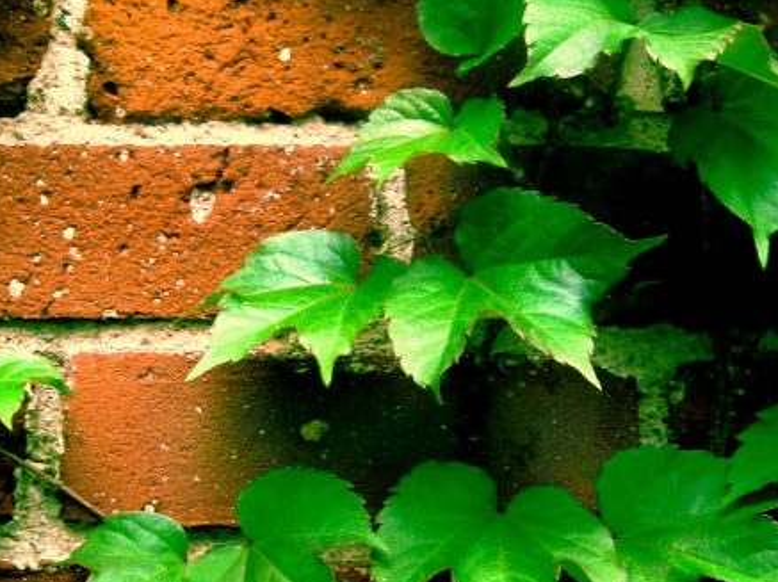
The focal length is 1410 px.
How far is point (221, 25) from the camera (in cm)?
54.6
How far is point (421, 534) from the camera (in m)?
0.50
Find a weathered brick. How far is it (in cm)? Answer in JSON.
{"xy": [255, 32], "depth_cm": 54.6}
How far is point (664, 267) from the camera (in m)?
0.55
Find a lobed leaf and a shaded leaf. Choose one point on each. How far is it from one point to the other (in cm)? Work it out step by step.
Lobed leaf: at (426, 132), depth ≈ 49.9 cm
Shaded leaf: at (492, 552), depth ≈ 48.3 cm
Gap in the image plane ≈ 14.7 cm
Depth gap = 49.9 - 48.3 = 1.6 cm
Distance = √(gap in the image plane² + depth gap²) = √(14.7² + 1.6²) = 14.8 cm
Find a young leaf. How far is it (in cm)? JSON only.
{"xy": [510, 282], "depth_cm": 48.9}
